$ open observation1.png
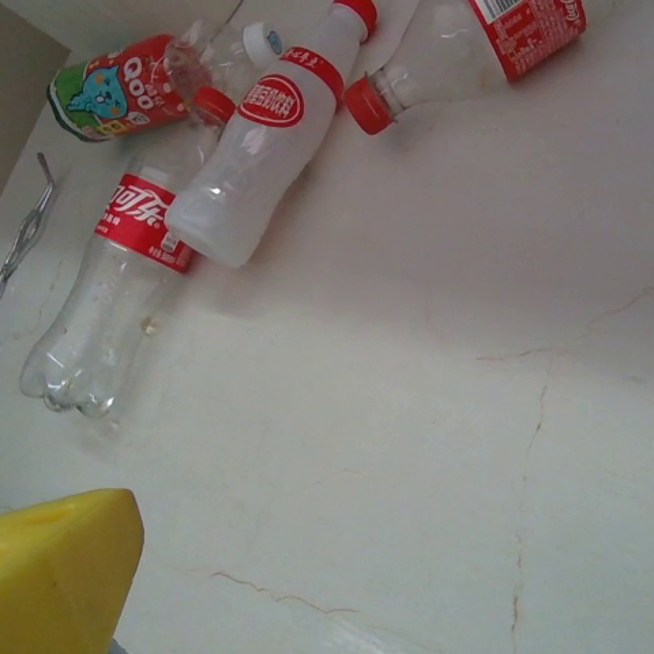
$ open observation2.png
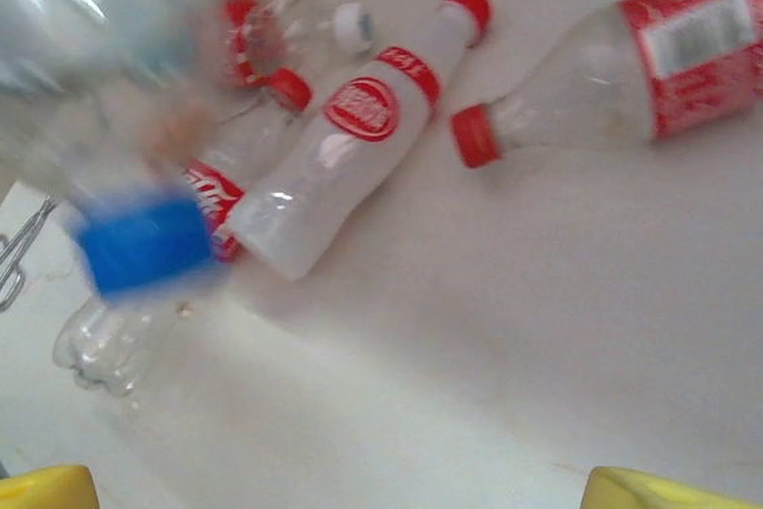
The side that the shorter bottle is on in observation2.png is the right.
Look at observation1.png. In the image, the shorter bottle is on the right.
